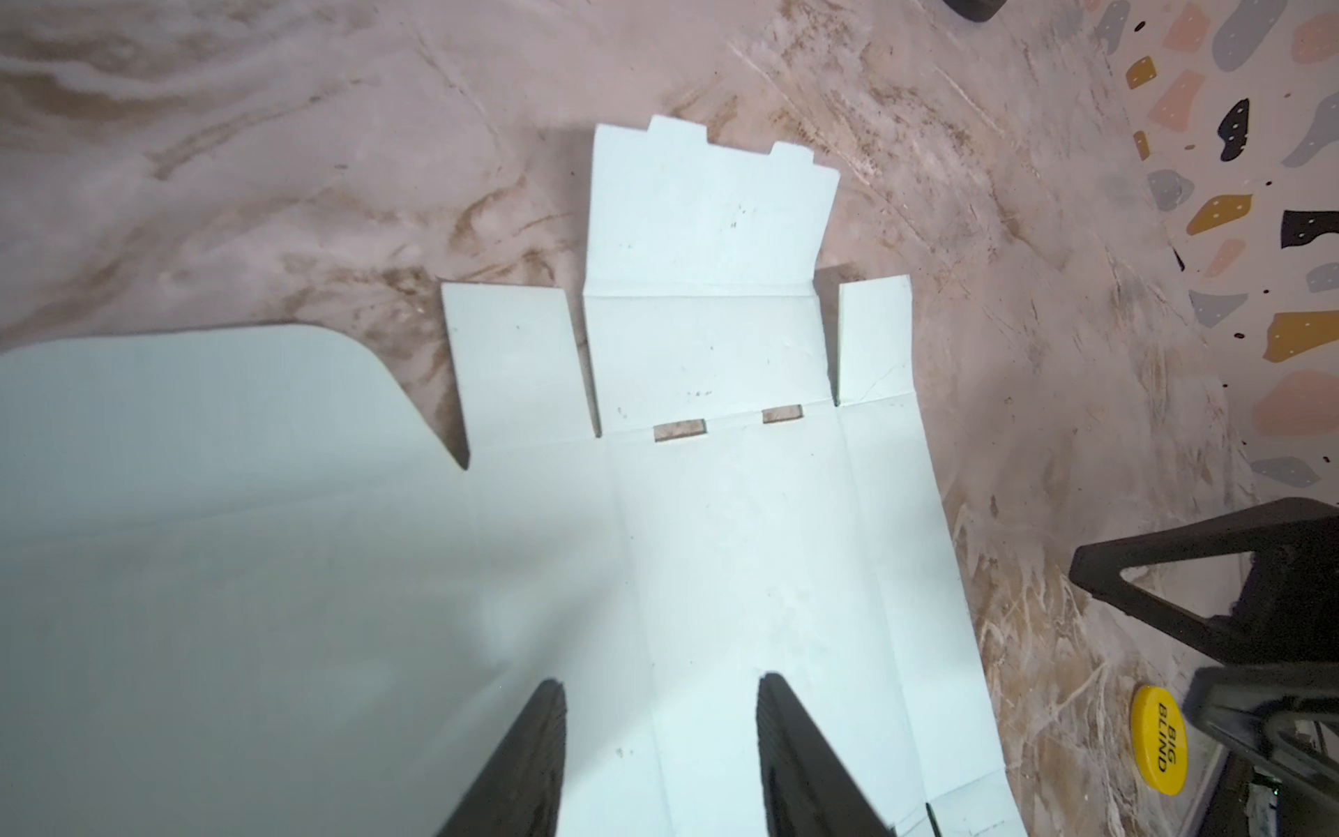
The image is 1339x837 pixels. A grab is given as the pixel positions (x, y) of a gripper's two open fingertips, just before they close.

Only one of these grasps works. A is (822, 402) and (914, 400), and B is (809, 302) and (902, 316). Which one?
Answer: B

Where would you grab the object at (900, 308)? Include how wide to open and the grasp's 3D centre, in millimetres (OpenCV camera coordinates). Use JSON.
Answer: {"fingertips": [[811, 345], [913, 338]], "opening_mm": 64, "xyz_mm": [87, -39, 200]}

